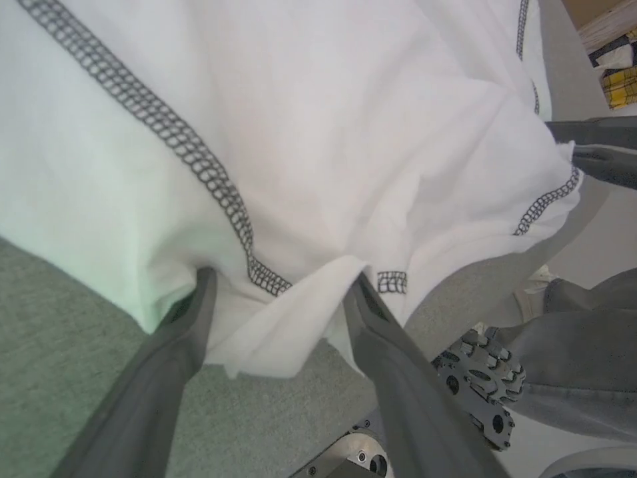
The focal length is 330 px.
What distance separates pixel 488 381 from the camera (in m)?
0.395

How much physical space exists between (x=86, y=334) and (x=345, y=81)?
145mm

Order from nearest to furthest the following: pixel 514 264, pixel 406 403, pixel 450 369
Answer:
pixel 406 403, pixel 514 264, pixel 450 369

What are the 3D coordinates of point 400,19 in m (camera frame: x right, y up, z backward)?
(0.043, 0.115, -0.168)

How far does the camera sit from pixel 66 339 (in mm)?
88

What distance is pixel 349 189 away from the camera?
15.1 cm

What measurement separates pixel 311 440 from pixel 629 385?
44.1 cm

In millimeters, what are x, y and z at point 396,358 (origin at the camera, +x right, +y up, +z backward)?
(17, -27, -75)

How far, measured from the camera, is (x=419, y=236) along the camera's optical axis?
0.174 m

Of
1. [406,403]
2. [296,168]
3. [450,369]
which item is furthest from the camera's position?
[450,369]

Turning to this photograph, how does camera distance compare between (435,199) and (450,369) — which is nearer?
(435,199)

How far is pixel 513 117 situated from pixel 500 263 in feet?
0.357

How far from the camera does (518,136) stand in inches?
6.94

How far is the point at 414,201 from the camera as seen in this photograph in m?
0.160

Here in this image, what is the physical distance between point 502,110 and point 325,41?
0.321 ft

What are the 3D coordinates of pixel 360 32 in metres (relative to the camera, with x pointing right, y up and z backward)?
(0.021, 0.102, -0.159)

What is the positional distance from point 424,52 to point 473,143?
59mm

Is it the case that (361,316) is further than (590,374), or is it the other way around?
(590,374)

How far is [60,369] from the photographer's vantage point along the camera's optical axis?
8.7 centimetres

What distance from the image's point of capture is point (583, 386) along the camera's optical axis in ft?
1.416

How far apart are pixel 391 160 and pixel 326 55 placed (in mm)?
58

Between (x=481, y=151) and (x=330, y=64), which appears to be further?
(x=481, y=151)

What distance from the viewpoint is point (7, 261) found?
0.081 meters
